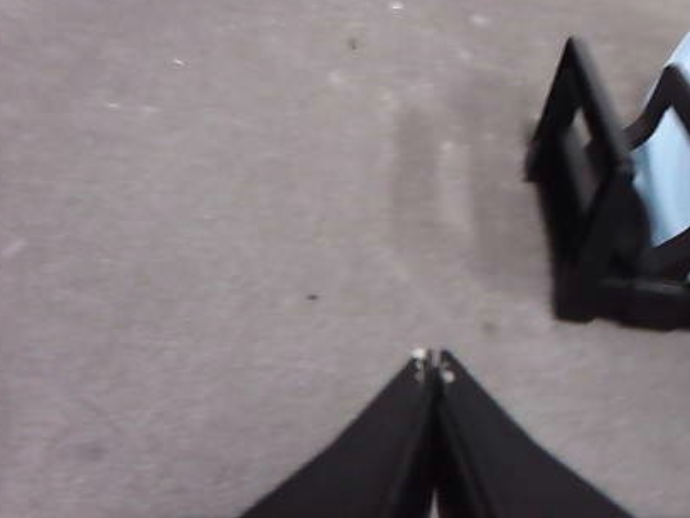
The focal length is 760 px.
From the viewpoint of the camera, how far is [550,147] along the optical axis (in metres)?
0.373

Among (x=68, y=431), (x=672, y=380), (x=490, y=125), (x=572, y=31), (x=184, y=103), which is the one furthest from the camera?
(x=572, y=31)

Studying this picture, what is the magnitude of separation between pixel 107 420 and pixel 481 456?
0.186 metres

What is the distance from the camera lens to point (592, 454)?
26.6 cm

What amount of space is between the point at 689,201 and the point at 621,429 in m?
0.137

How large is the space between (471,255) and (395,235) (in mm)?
35

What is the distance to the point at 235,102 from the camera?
41.2 centimetres

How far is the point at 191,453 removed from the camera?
0.814 ft

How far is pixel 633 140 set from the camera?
0.376 meters

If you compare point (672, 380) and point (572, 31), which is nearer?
point (672, 380)

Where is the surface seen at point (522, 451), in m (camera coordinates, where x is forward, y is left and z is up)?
(0.093, -0.022, -0.024)

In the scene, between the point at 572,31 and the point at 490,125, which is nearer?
the point at 490,125

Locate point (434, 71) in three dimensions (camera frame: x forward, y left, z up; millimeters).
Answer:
(479, -56, 119)

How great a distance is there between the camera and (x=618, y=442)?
0.271 m

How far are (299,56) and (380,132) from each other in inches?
3.56

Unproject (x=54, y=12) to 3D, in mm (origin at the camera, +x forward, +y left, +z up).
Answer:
(459, 166, 142)

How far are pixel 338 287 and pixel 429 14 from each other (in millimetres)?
312

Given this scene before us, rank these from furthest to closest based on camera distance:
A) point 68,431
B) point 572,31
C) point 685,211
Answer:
point 572,31 > point 685,211 > point 68,431

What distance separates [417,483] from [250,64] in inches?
14.81

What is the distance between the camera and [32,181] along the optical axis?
337mm

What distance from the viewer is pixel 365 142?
0.400m

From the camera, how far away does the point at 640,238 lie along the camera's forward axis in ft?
1.078
